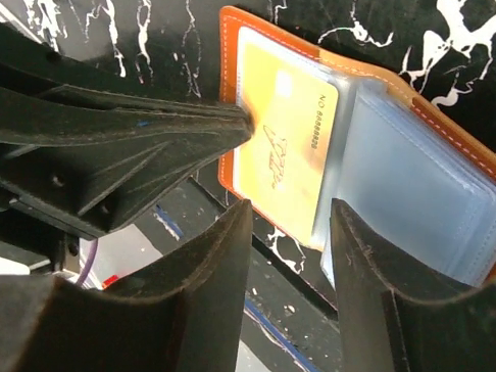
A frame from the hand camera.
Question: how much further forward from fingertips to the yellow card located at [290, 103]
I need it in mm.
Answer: 42 millimetres

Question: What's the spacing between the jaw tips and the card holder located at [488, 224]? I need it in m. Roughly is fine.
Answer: 0.07 metres

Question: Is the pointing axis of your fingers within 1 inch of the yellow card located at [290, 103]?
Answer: Yes

